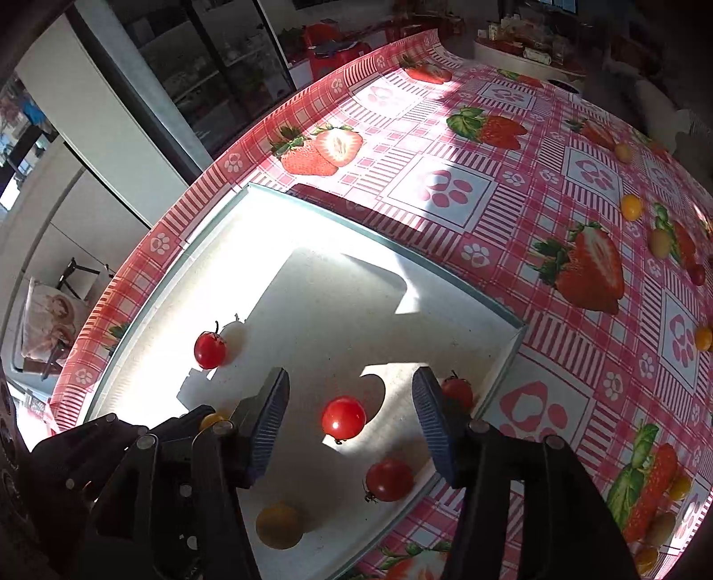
Q: Tell me the distance between the camera and the spot at pixel 314,102. Tell me briefly.
A: Somewhere near 9.2 inches.
Q: farther from camera: the spot at pixel 245,328 or the spot at pixel 322,197? Answer in a sentence.
A: That's the spot at pixel 322,197.
Q: Is the spot at pixel 352,257 in front of the spot at pixel 462,290, as seen from the camera? Reply YES or NO.
A: NO
Q: Could you check which is nearer to the camera, the spot at pixel 120,361 or the spot at pixel 471,160? Tell me briefly.
A: The spot at pixel 120,361, by the look of it.
Q: Give the 3D distance separating the spot at pixel 245,328 and the spot at pixel 471,160. Answer in a sentence.
A: It comes to 8.9 inches.
